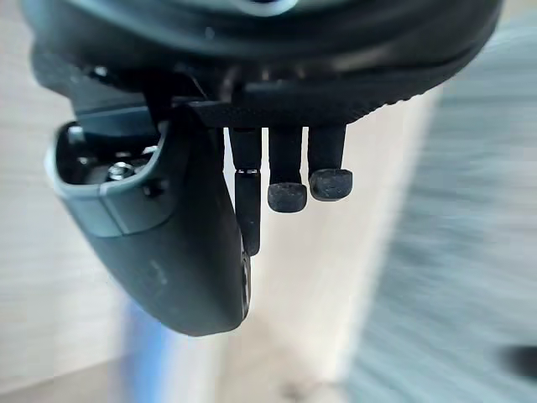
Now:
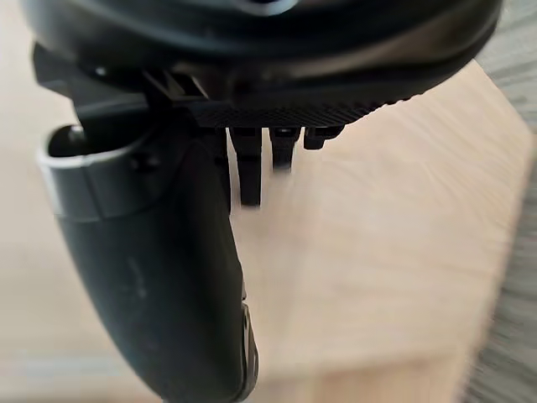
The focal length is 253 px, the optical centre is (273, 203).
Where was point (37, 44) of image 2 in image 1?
on the gripper
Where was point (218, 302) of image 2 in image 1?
on the gripper
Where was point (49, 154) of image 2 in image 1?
on the gripper
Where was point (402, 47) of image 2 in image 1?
on the gripper
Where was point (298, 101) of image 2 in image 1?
on the gripper
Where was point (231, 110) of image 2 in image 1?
on the gripper
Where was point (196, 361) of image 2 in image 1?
on the gripper
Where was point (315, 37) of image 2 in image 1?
on the gripper
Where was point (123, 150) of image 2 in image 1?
on the gripper
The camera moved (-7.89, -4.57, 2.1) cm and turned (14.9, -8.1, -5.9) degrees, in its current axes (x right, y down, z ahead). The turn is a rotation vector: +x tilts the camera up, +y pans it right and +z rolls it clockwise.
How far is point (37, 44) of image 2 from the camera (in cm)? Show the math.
In image 1: it moves with the camera, so can't triangulate
Estimated depth ≈ 4.5 cm
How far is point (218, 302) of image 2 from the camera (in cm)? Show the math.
In image 1: it moves with the camera, so can't triangulate
Estimated depth ≈ 6.8 cm
